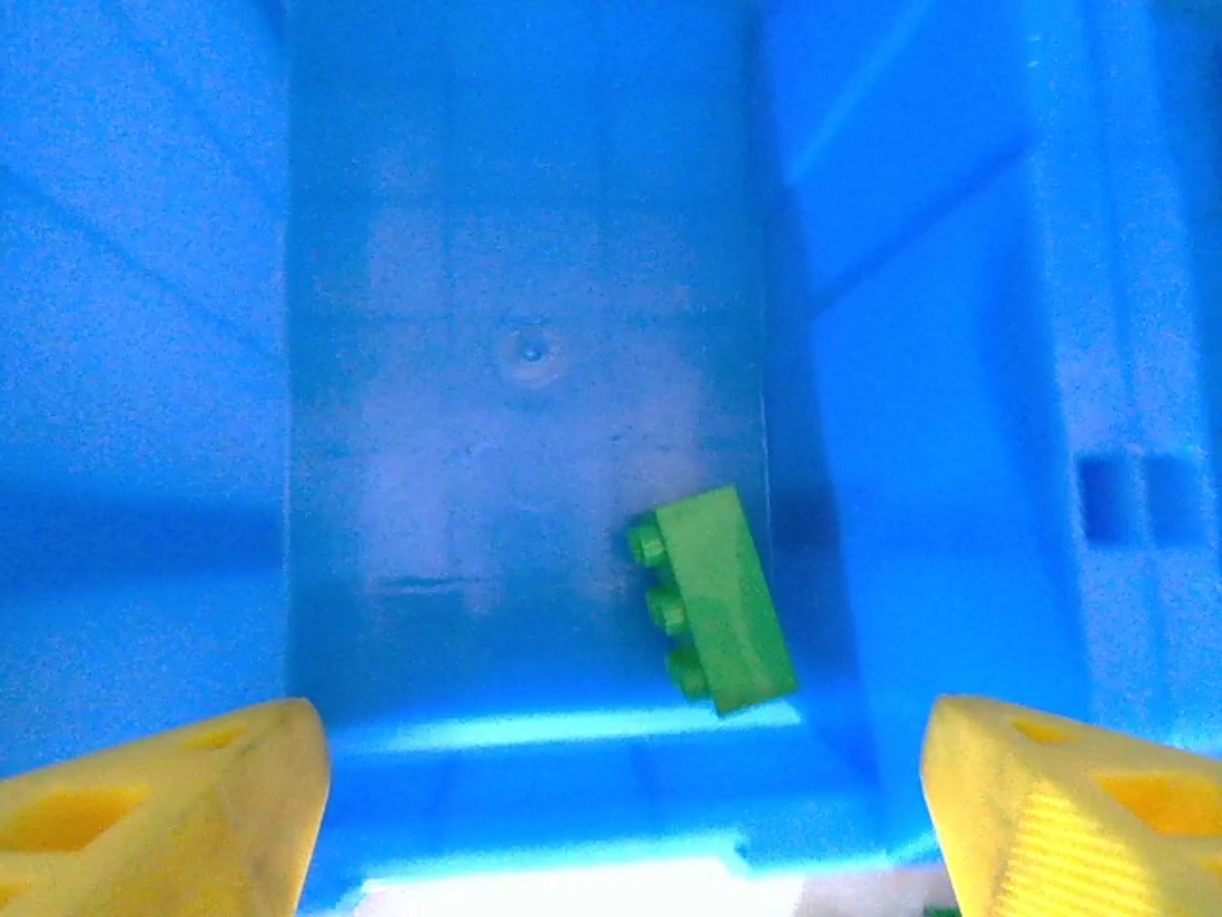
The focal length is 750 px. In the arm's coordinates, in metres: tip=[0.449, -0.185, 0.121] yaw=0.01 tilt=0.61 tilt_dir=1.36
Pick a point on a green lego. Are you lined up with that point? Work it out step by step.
Green lego: at (711, 602)
Spot straight below the gripper: (565, 652)
Error right in the image ≈ 0.030 m
Error up in the image ≈ 0.014 m
Image right, in the arm's axes = (cos(yaw), sin(yaw)) = (cos(0.01), sin(0.01)) = (1.000, 0.010)
Image up, in the arm's axes = (-sin(yaw), cos(yaw)) = (-0.010, 1.000)
Move = error right * image right + error up * image up = 0.030 * (1.000, 0.010) + 0.014 * (-0.010, 1.000) = (0.030, 0.014) m
Target = tip + move = (0.449, -0.185) + (0.030, 0.014) = (0.479, -0.171) m
Distance to move = sqrt(0.030^2 + 0.014^2) = 0.033 m
Lined up (within 0.02 m)? 0.033 >= 0.02, so no
